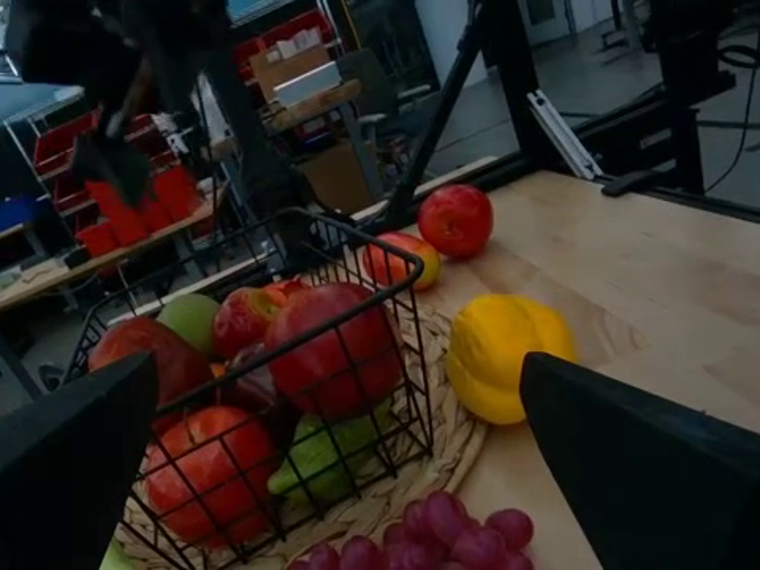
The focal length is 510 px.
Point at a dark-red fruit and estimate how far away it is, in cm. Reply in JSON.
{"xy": [475, 543], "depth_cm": 21.5}
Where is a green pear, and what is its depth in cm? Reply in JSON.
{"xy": [186, 317], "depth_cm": 44.6}
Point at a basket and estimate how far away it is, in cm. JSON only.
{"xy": [383, 467], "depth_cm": 32.5}
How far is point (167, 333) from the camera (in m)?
0.366
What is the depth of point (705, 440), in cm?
6.8
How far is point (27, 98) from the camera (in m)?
4.536
